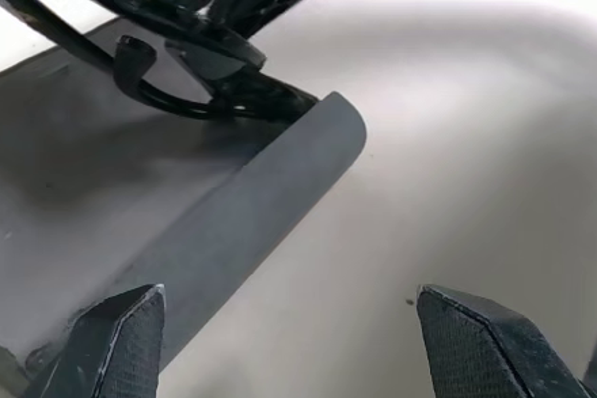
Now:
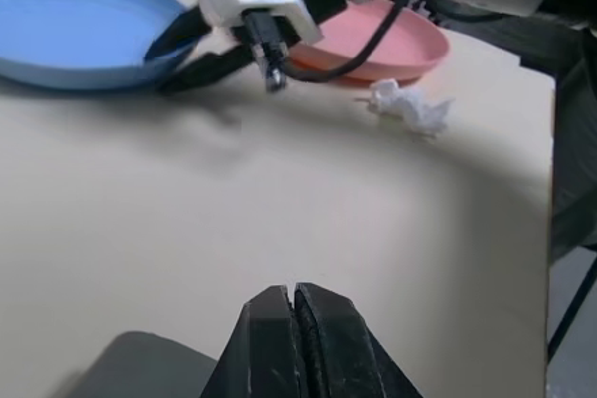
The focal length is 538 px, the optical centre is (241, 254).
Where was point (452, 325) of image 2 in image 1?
[556, 126]
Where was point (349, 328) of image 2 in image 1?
on the gripper
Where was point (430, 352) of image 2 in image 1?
[528, 145]
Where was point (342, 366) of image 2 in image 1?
on the gripper
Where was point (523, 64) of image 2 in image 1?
out of view
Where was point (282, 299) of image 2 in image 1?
on the gripper
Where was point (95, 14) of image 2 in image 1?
out of view
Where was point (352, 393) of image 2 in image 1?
on the gripper
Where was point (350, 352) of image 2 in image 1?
on the gripper
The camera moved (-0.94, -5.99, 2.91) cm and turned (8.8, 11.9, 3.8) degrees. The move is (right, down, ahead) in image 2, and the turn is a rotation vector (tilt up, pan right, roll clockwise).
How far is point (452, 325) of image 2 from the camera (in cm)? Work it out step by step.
Same point in image 1: (556, 126)
Lens distortion: small
Corrected for the turn = (556, 126) rotated by (-8.8, -11.9, -3.8) degrees = (409, 204)
Parallax in y = 204 − 325 = -121 px
Pixels from centre = 204 − 254 = -50 px
Depth = (focal length × move down − pixels from centre × move ahead) ÷ parallax = (538 × (-5.99) − (-50) × 2.91) ÷ (-121) = (-3222.62 − (-145.5)) ÷ (-121) = -3077.12 ÷ (-121) = 25.4 cm
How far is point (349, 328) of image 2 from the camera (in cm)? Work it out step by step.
Same point in image 1: it moves with the camera, so can't triangulate
Depth by eye ≈ 7.6 cm
